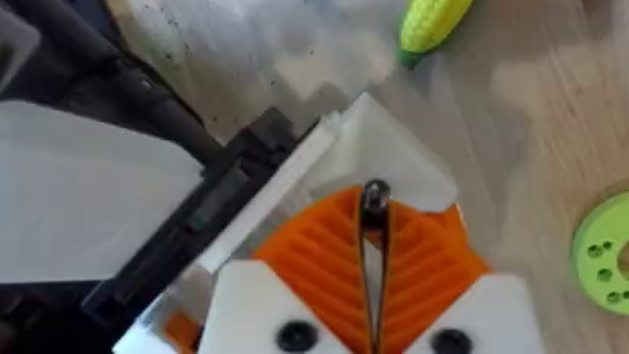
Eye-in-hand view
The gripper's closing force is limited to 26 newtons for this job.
What distance is the point at (373, 202) from the camera at (mm)?
Answer: 183
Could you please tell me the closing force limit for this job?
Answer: 26 newtons
How far do you reckon pixel (32, 298) is from the point at (373, 202) (mm)?
Answer: 1520
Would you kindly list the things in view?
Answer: An orange and white gripper, a corn-shaped object, a green disc with holes, black and white equipment and a wooden surface.
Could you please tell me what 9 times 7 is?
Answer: 63
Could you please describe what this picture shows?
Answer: A gripper with orange ribbed fingers and white parts is seen above a light wooden surface, with a yellow and green corn-shaped object and a green disc with holes nearby.
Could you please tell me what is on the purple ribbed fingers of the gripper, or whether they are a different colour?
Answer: They're orange, not purple.
Please tell me the depth of pixel (112, 35) as seen from the camera. I need it in mm.
Answer: 390
